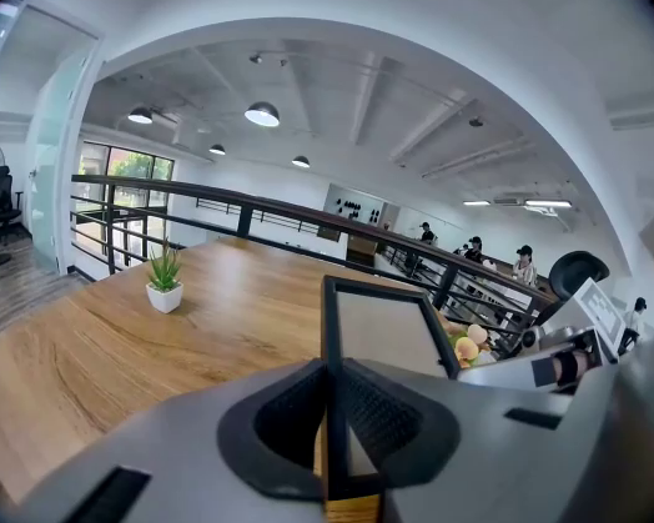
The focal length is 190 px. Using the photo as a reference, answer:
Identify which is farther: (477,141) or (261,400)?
(477,141)

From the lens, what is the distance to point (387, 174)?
5296 mm

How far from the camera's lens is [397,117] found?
3319 millimetres

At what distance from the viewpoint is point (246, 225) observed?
997 millimetres

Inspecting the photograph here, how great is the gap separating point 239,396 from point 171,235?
6.362 m

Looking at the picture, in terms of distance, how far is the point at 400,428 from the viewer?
0.059 m

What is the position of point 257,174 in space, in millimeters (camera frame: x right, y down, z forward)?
(-2205, -2803, 5529)

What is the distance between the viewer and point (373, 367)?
0.092 m

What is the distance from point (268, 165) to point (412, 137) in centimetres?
422.7

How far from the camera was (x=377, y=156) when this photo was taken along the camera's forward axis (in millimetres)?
5022

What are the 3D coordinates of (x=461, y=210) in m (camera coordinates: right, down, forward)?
(4.385, -1.711, 5.299)

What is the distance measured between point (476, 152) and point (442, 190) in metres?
2.136

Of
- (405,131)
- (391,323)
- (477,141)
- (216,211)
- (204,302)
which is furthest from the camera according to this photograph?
(216,211)

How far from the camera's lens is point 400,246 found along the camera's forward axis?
98.4 cm

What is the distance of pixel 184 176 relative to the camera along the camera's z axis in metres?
4.937

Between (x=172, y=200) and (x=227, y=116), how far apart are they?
3057 mm

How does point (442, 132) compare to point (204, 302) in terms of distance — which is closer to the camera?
point (204, 302)

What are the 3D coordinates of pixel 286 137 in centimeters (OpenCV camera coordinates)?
(-118.4, -362.5, 490.3)

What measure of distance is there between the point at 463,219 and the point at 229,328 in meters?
7.016

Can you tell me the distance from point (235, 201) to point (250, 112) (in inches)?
85.03

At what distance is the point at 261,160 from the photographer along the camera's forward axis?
543.0 centimetres

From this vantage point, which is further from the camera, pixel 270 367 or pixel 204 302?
pixel 204 302

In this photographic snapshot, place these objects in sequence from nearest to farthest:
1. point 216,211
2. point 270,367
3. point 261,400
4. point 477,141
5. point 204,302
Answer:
point 261,400, point 270,367, point 204,302, point 477,141, point 216,211
